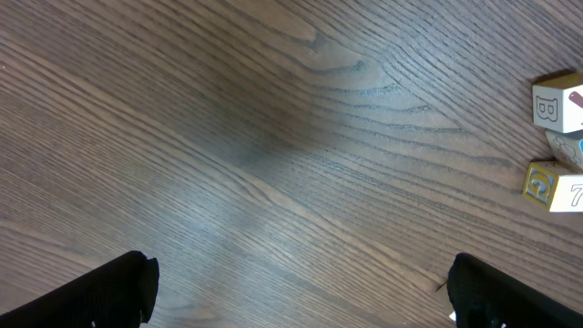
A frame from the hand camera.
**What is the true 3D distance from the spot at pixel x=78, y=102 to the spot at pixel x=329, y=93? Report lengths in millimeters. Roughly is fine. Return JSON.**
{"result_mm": 199}

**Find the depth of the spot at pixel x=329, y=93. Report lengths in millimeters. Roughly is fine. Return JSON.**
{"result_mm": 224}

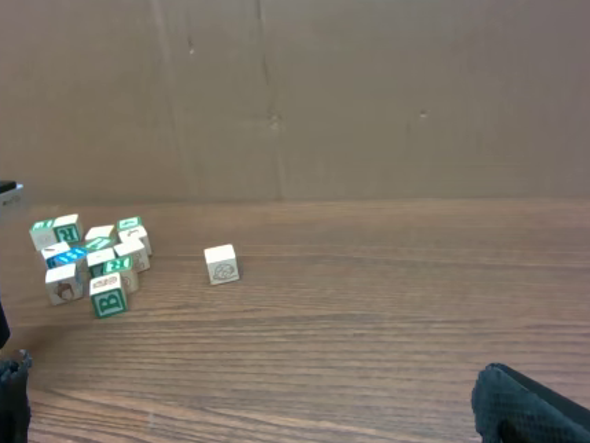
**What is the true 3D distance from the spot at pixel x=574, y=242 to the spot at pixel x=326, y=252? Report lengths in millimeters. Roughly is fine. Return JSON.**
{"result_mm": 255}

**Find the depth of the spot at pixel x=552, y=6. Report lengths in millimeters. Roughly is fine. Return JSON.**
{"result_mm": 494}

